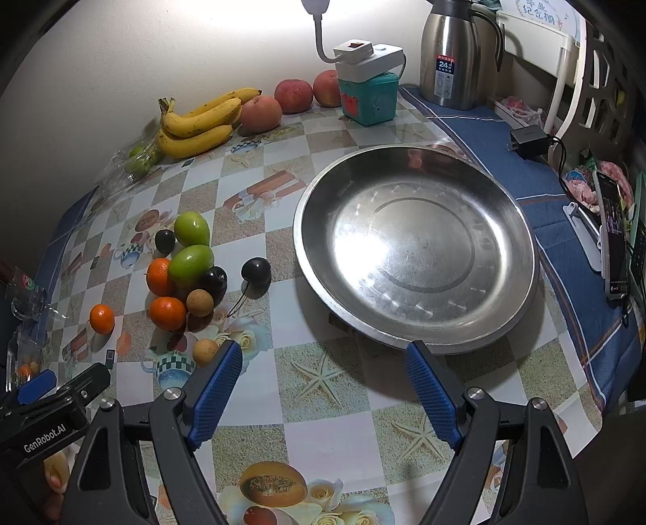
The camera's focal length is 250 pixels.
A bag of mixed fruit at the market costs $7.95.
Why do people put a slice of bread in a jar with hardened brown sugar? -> The sugar takes up moisture from the bread and becomes soft again.
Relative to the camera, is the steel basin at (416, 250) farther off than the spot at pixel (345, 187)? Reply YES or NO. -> NO
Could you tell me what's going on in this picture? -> Black gripper arms with blue pads reach over a table with a checked, patterned cover, holding a large round metal pan, assorted fruit and a few household items.
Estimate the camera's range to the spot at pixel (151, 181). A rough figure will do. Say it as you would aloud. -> thirty-six centimetres
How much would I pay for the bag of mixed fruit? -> $7.95
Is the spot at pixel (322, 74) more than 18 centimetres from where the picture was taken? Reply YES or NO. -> YES
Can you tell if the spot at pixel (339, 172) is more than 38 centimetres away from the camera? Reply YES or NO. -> NO
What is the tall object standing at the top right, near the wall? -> A metal thermos jug
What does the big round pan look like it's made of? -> Shiny metal, probably stainless steel
